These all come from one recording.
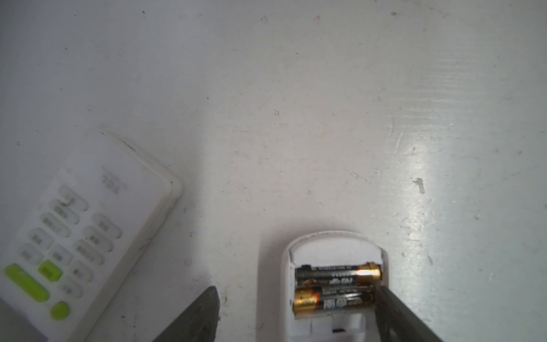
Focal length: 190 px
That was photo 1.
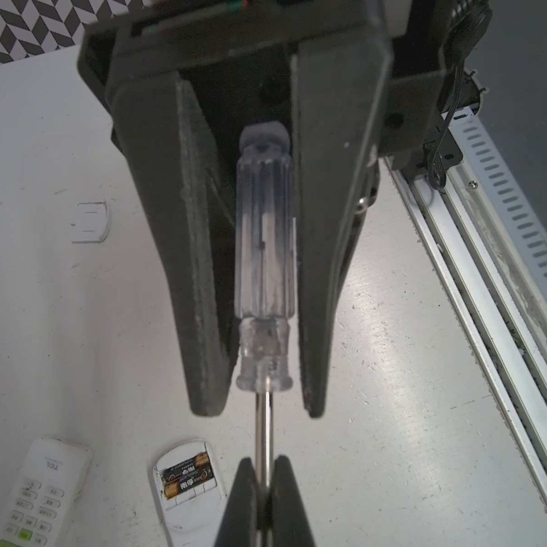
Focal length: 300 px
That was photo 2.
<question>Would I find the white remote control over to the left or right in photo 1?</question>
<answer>Left.</answer>
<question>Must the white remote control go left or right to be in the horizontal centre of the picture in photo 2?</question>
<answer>Right.</answer>
